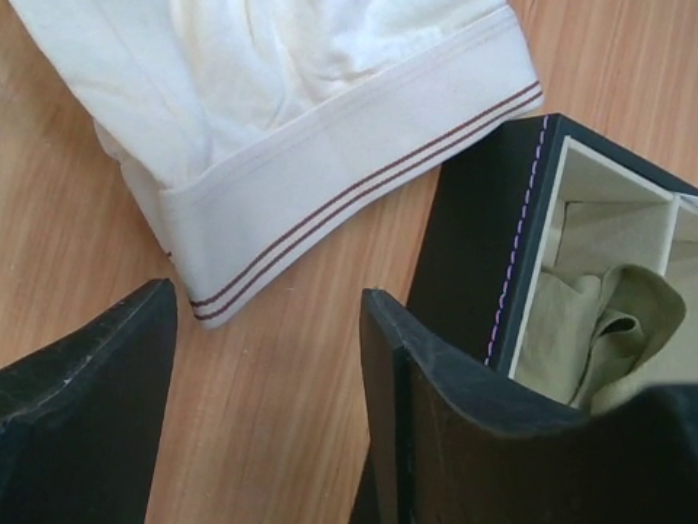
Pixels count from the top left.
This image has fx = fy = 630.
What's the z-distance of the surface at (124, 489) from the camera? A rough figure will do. 0.10 m
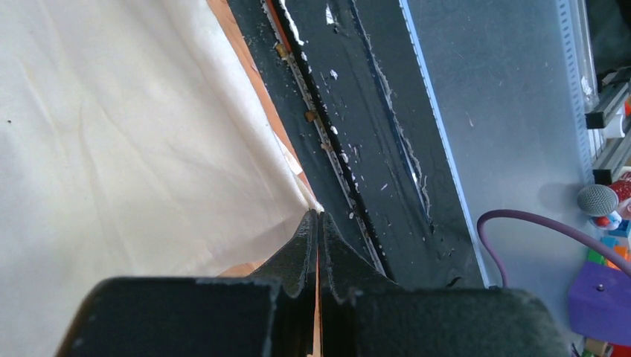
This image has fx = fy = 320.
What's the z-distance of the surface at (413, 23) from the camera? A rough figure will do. 0.30 m
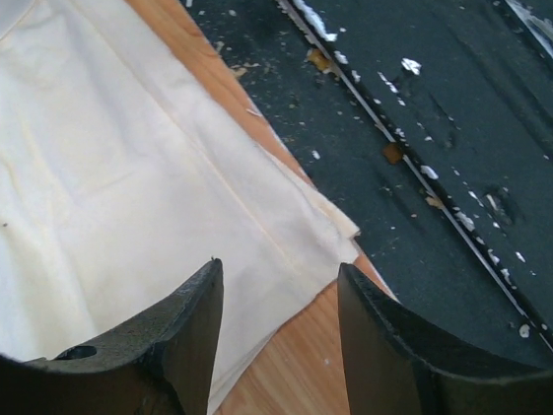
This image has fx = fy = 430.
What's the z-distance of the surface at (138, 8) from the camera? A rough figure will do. 0.19 m
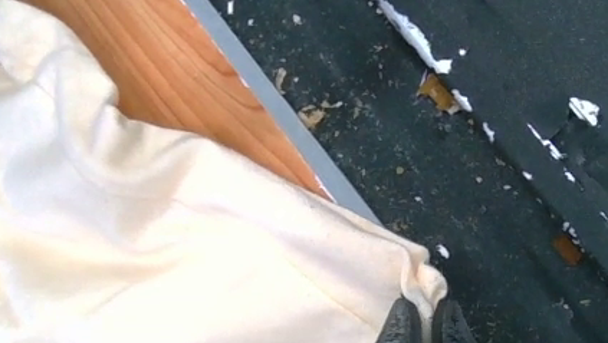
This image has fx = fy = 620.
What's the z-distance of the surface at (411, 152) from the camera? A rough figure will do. 0.17 m
